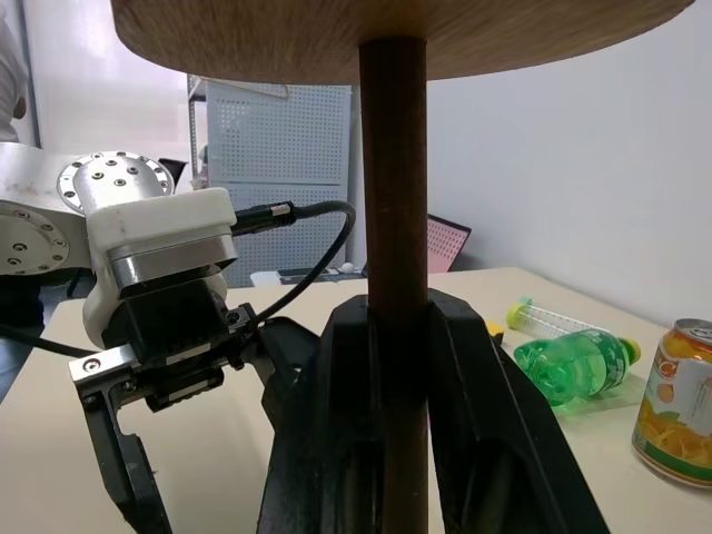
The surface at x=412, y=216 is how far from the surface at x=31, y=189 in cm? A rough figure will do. 22 cm
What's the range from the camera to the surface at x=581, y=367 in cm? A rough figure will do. 40 cm
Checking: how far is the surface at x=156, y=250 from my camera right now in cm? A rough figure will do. 16 cm
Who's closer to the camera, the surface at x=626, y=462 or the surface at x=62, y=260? the surface at x=62, y=260
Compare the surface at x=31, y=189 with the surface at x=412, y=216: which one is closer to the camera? the surface at x=412, y=216
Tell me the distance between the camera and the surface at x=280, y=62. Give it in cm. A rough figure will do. 10 cm
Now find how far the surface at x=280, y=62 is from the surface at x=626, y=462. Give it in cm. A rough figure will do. 40 cm
